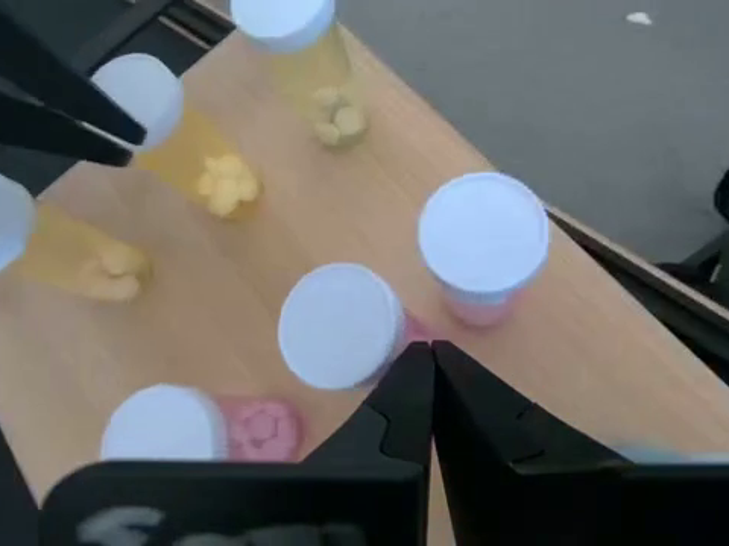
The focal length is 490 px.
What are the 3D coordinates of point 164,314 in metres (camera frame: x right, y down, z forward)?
(-0.072, 0.015, 0.179)

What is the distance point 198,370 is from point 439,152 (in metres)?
0.113

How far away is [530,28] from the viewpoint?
128.7 cm

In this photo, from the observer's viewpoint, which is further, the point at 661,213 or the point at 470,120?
the point at 470,120

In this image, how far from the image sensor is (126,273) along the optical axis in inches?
7.05

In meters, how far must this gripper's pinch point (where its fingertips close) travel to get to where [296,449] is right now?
0.070

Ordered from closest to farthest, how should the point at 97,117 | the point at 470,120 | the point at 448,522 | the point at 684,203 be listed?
1. the point at 97,117
2. the point at 448,522
3. the point at 684,203
4. the point at 470,120

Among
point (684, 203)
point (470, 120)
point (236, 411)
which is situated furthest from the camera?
point (470, 120)

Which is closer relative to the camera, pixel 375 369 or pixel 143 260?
pixel 375 369

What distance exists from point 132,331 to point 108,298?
0.015 meters

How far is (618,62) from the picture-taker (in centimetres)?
120.6

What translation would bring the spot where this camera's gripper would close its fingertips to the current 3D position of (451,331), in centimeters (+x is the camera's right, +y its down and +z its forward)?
(1.4, -0.1, 4.7)

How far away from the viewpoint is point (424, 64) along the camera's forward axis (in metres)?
1.327

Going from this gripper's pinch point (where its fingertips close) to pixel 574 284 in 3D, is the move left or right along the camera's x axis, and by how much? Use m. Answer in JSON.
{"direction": "right", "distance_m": 0.051}

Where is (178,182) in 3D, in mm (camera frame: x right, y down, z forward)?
(-60, -29, 160)

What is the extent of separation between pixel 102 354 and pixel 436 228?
0.461 feet

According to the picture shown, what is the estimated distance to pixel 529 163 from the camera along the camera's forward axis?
3.887ft

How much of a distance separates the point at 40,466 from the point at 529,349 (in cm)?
17.2

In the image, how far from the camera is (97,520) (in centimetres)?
3.6

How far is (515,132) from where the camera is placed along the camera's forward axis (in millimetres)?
1216

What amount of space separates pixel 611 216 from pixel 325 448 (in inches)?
47.27

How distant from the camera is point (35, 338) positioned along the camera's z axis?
188 mm

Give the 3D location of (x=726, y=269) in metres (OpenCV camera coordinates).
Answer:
(0.443, -0.005, 0.581)

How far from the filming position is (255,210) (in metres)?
0.182

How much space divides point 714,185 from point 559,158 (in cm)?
34.1

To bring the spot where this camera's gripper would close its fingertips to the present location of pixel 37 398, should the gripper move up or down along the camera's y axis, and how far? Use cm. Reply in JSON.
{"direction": "down", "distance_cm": 2.7}

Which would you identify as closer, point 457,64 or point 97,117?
point 97,117
